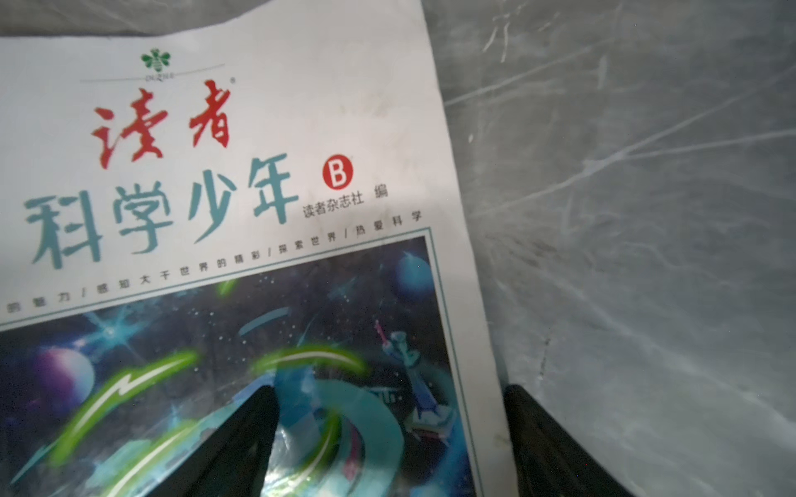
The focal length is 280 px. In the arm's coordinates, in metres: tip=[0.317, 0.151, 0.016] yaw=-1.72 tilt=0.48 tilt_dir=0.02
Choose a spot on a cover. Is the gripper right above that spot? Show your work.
Cover: at (236, 244)
Going straight down, the gripper lands at: (385, 400)
Gap right in the image ≈ -0.053 m
Gap up in the image ≈ 0.050 m
Image right, in the arm's axes = (cos(yaw), sin(yaw)) = (cos(-1.72), sin(-1.72)) = (-0.149, -0.989)
Image up, in the arm's axes = (-sin(yaw), cos(yaw)) = (0.989, -0.149)
Move = gap right * image right + gap up * image up = -0.053 * (-0.149, -0.989) + 0.050 * (0.989, -0.149) = (0.057, 0.045) m
New position = tip + move = (0.317, 0.151) + (0.057, 0.045) = (0.374, 0.196) m
Length of the move = sqrt(0.057^2 + 0.045^2) = 0.073 m
Lined up (within 0.02 m)? 0.073 >= 0.02, so no
